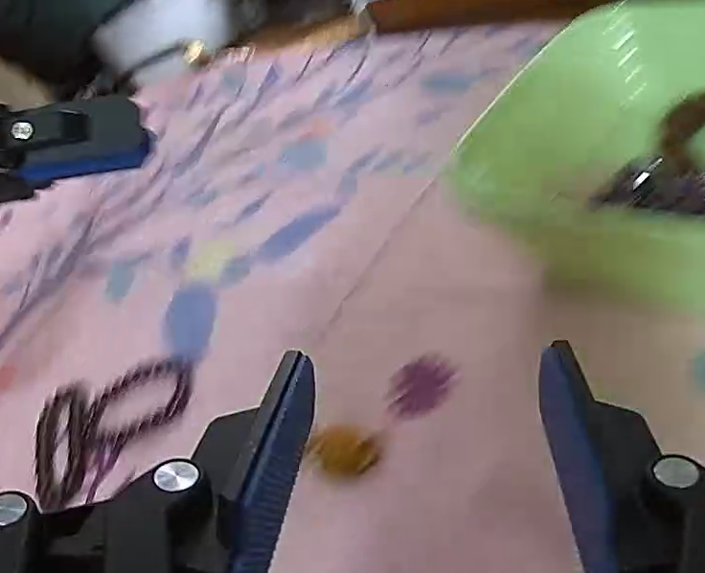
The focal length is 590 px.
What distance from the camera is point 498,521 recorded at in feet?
0.515

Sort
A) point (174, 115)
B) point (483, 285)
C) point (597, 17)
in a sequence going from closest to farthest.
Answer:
point (483, 285)
point (597, 17)
point (174, 115)

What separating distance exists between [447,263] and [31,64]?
1787 millimetres

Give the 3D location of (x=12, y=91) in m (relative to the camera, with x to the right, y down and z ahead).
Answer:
(-1.052, -0.549, 1.505)

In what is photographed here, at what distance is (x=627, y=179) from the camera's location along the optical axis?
0.211 m

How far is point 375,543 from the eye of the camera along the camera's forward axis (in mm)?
170

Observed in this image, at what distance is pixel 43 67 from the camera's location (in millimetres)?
1571

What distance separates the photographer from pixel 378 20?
526mm

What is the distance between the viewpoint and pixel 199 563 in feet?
0.230

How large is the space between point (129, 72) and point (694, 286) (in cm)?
176.0

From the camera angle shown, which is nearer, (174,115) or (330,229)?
(330,229)

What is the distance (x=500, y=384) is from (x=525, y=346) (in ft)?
0.057

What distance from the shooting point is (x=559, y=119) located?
0.242 metres

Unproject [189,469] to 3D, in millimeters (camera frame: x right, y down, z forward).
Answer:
(-25, 28, 83)

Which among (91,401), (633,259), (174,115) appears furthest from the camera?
(174,115)

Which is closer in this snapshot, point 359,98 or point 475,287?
point 475,287

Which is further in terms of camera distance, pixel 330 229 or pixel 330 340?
pixel 330 229

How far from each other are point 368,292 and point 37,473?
7.72 inches

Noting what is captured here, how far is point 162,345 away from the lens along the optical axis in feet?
0.973

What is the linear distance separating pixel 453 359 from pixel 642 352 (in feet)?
0.220

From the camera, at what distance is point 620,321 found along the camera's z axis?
186 mm

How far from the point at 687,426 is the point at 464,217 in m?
0.147

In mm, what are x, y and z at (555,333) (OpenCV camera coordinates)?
(70, 17, 196)
